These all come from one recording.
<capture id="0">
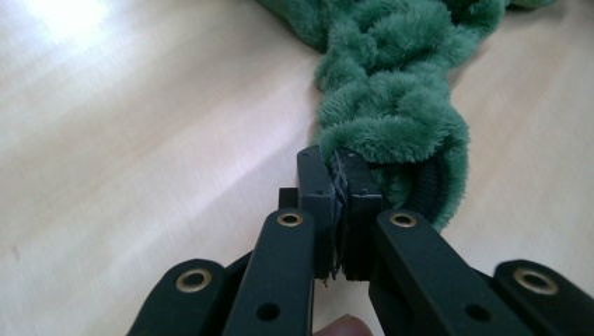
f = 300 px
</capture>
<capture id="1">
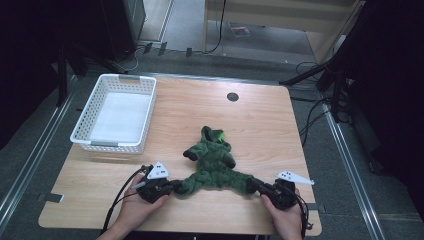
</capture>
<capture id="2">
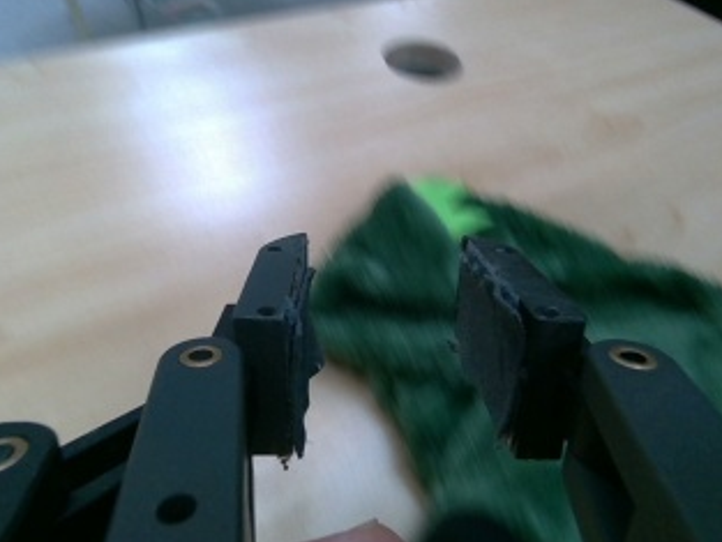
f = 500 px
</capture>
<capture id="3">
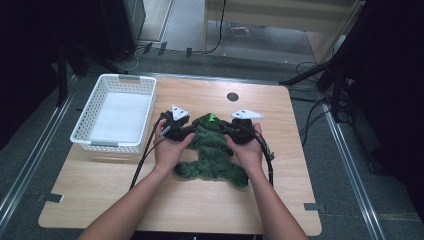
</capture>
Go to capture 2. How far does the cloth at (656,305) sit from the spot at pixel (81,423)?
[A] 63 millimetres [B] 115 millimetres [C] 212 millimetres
C
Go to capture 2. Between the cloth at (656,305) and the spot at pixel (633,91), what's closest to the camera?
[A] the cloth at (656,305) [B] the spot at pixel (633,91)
A
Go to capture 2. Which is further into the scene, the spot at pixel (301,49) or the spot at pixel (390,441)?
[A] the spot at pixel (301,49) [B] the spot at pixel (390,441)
A
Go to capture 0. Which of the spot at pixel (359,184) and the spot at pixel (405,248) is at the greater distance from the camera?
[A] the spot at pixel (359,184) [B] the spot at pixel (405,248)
A
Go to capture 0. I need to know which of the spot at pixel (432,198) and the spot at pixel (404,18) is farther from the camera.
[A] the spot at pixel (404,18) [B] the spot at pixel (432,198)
A
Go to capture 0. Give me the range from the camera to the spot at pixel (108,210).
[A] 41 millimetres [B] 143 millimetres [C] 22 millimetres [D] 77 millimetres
B
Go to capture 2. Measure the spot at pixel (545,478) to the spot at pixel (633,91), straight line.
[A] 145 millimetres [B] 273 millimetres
B
